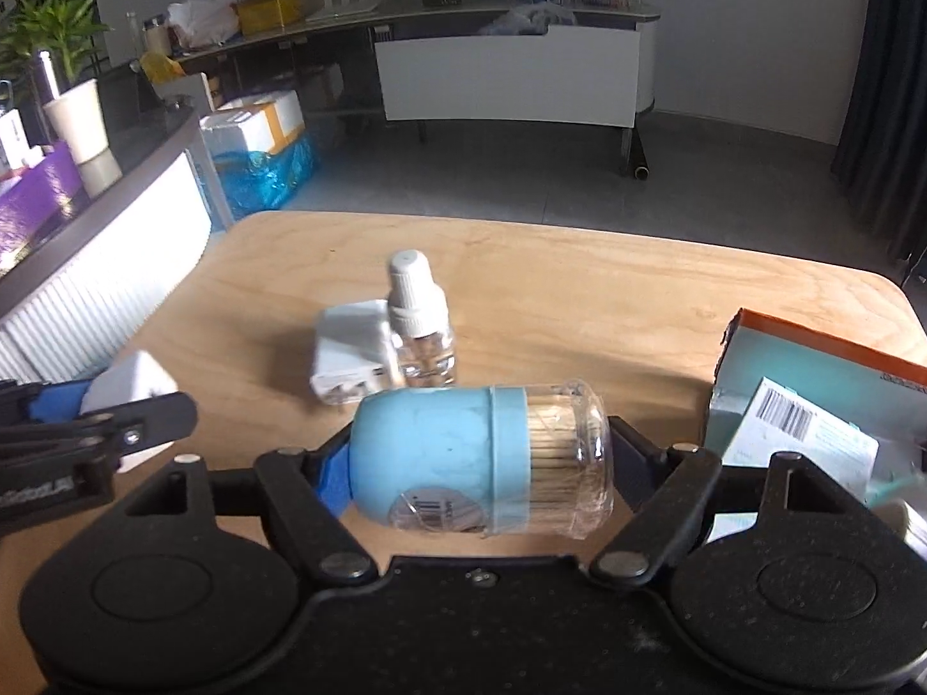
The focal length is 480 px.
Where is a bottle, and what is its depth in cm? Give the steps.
Position in the image: (418, 310)
Edges: (390, 323), (449, 314)
Span in the image = sqrt((449 - 390)^2 + (323 - 314)^2) = 60 px
True span: about 2.7 cm
Depth = focal length * true span / span in the image = 480 * 2.7 / 60 = 21.6 cm
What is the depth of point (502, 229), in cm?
34.4
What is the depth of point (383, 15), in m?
1.048
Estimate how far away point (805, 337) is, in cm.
18.6
